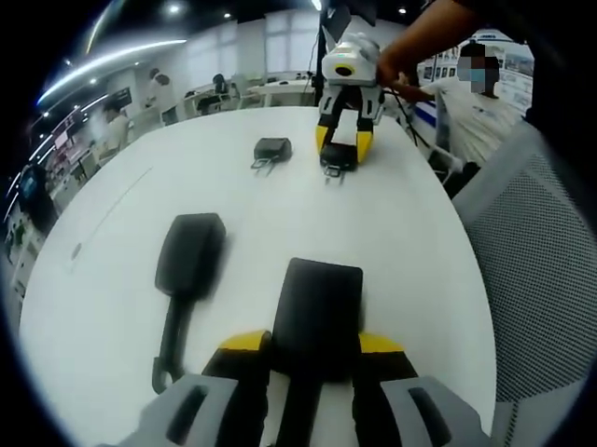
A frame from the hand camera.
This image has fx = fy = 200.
[request] Distance of the point at column 256, row 313 from the lens? Give it in millimeters. Digits only.
[reply] 133
[request] So how far is the point at column 435, row 365 from the point at column 257, row 75? Give it in millimeters. Digits only.
[reply] 5645
[request] whats closer to the camera the point at column 262, row 156 or the point at column 220, row 215
[reply] point at column 220, row 215
[request] Camera distance of the point at column 435, row 365? Give it in millimeters. Digits only.
[reply] 101
[request] What is the distance between the point at column 256, row 313 and the point at column 220, row 215, measured point to point? Give it in millimeters. Digits only.
[reply] 119
[request] How far is the point at column 232, row 166 from where the picture was taken? Give it in millimeters. Digits only.
[reply] 274
[request] Do you think the point at column 263, row 147 or the point at column 257, row 75 is closer to the camera?
[reply] point at column 263, row 147
